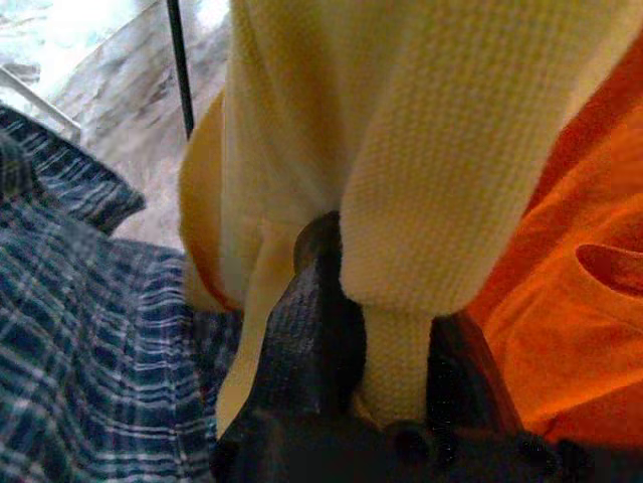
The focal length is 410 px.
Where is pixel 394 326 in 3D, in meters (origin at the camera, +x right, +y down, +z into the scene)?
(0.010, 0.012, 0.056)

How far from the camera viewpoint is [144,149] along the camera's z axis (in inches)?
32.04

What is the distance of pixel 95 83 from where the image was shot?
87.9 centimetres

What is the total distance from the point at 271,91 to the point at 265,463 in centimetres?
5.5

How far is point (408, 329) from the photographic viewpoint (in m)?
0.056

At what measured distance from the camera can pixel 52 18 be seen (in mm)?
953

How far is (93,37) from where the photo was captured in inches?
36.53

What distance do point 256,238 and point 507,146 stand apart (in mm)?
67

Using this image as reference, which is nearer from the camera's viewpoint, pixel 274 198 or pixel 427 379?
pixel 427 379

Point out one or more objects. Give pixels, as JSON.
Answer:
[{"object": "pale yellow knitted garment", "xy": [402, 180]}]

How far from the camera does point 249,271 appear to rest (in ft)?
0.405

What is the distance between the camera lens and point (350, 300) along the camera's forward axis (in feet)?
0.201

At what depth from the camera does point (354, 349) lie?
5.7cm

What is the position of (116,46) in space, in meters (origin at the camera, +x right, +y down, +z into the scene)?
(-0.461, -0.431, 0.917)

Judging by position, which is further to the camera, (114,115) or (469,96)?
(114,115)

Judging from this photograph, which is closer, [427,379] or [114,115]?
[427,379]

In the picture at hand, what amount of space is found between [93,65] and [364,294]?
1055 millimetres
